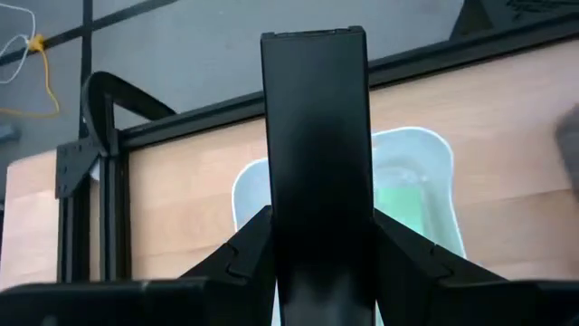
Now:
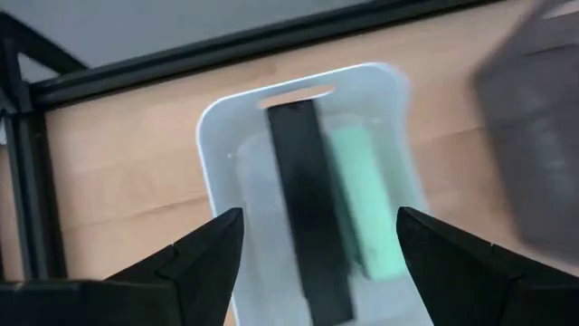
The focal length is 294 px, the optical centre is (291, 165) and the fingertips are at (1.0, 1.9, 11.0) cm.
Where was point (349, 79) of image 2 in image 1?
[395, 139]
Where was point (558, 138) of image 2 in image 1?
out of view
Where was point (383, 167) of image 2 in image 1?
[433, 223]
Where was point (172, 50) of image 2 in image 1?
[240, 98]
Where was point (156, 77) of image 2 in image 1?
[220, 124]
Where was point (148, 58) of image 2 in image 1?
[220, 105]
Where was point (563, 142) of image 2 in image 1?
out of view
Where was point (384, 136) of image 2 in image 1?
[434, 194]
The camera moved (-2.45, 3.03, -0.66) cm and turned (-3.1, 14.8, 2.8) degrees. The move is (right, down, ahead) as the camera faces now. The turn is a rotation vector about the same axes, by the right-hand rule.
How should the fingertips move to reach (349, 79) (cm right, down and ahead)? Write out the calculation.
Match in image 1: (395, 139)
Lens distortion: small
With the camera's turn undone = (395, 139) rotated by (3.1, -14.8, -2.8) degrees = (314, 122)
Shift in y = 122 - 79 = 43 px
Pixels from centre = 122 - 165 = -43 px
Depth = (focal length * move down - pixels from centre * move ahead) / shift = (294 * 3.03 - (-43) * (-0.66)) / 43 = (890.82 - 28.38) / 43 = 862.44 / 43 = 20.1 cm
Right of the camera = (x - centre x) * depth / focal length = (349 - 291) * 20.1 / 294 = 4.0 cm
Down from the camera = (y - centre y) * depth / focal length = (79 - 165) * 20.1 / 294 = -5.9 cm
From the fingertips = (right, down, depth) - fingertips = (4.0, -5.9, 20.1) - (1.0, 1.9, 11.0) = (3.0, -7.8, 9.1) cm
Between the fingers? no
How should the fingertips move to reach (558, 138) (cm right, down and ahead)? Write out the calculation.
Match in image 1: out of view, so can't triangulate
Depth by eye: about 20.9 cm
Right of the camera: about 19.2 cm
Down from the camera: about -2.0 cm
From the fingertips = (right, down, depth) - fingertips = (19.2, -2.0, 20.9) - (1.0, 1.9, 11.0) = (18.2, -3.9, 9.9) cm
Between the fingers? no
